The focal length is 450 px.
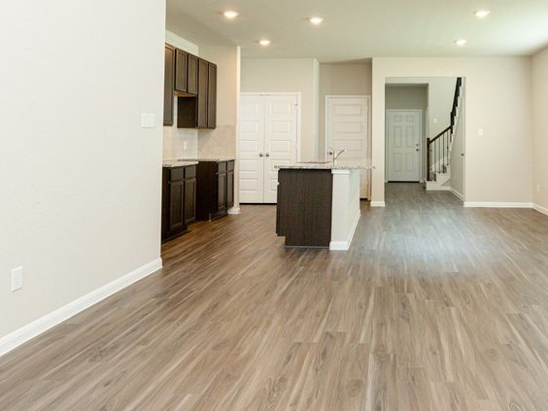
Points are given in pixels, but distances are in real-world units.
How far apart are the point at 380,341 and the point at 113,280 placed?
2092mm

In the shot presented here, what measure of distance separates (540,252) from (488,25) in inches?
121

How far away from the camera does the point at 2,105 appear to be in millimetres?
2587

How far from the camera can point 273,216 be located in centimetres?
743

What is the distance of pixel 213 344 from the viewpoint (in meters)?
2.57

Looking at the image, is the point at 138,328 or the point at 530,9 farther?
the point at 530,9

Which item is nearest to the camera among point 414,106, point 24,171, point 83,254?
point 24,171

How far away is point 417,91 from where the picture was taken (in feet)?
42.3

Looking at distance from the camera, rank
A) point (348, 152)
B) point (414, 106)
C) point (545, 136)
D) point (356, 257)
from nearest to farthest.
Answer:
1. point (356, 257)
2. point (545, 136)
3. point (348, 152)
4. point (414, 106)

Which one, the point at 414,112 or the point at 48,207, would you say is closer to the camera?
the point at 48,207

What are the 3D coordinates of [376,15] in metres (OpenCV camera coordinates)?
(1.25, -2.31, 5.23)

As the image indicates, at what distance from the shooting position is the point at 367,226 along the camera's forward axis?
6156 mm

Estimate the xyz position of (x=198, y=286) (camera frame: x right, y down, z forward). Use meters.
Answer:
(-0.54, 0.61, 3.71)

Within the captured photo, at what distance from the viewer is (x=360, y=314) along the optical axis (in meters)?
2.87

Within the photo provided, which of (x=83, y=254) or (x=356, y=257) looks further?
(x=356, y=257)

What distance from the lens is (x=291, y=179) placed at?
4.99 metres

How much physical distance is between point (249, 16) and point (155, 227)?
2.99 meters

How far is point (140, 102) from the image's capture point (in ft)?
12.6

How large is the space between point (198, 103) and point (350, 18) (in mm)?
2626

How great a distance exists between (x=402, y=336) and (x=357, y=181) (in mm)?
3931

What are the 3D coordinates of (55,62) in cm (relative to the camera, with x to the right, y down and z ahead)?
(-123, -84, 294)

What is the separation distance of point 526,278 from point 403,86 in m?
10.6

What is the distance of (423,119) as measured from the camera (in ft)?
42.2
